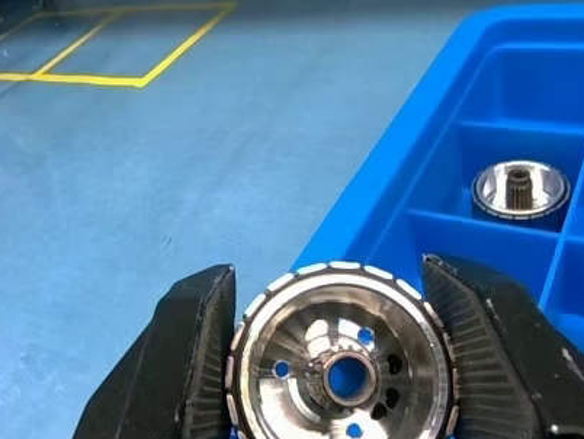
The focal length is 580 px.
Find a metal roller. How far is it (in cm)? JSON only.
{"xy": [320, 431], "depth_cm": 8.7}
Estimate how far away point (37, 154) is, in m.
0.467
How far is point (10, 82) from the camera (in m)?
0.638
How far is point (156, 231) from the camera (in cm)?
33.7
